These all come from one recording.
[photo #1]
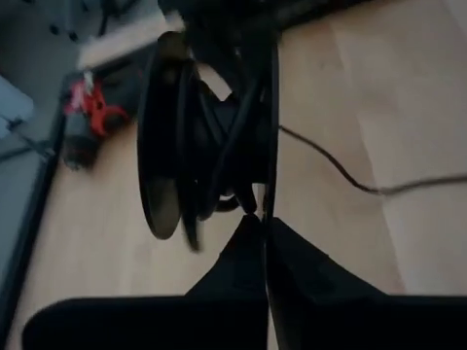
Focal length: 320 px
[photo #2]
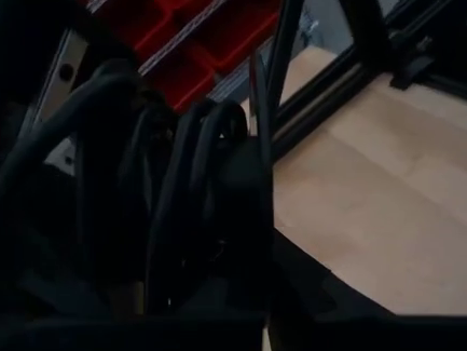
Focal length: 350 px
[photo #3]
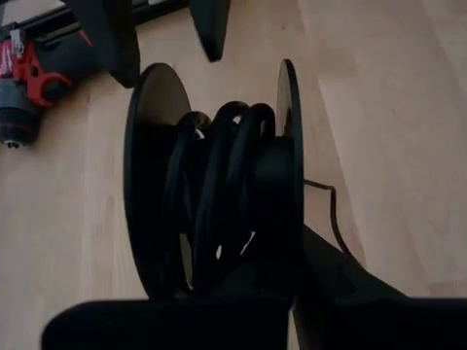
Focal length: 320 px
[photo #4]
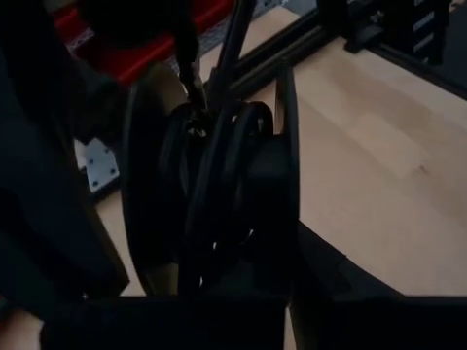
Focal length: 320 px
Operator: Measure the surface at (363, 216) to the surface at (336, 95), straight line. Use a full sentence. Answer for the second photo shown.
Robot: As the crow flies, the surface at (363, 216) to the surface at (336, 95) is 20.0 centimetres.
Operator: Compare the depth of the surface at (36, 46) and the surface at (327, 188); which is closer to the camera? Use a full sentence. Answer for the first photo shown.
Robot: Looking at the surface at (36, 46) and the surface at (327, 188), what sits nearer the lens is the surface at (327, 188).
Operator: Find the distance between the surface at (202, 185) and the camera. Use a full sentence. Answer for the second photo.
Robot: Relative to the camera, the surface at (202, 185) sits at a depth of 8.8 centimetres.
